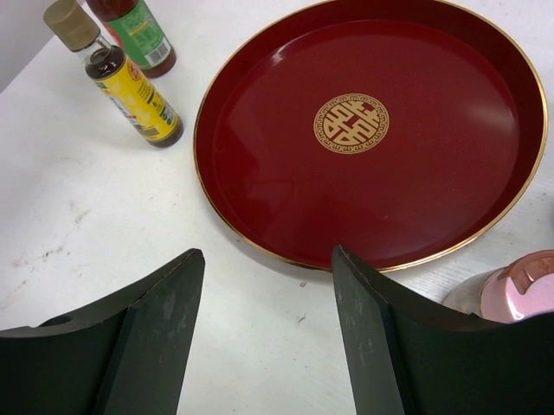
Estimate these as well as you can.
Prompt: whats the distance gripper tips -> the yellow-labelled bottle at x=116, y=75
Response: 23.2 cm

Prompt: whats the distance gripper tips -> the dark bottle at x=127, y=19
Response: 34.1 cm

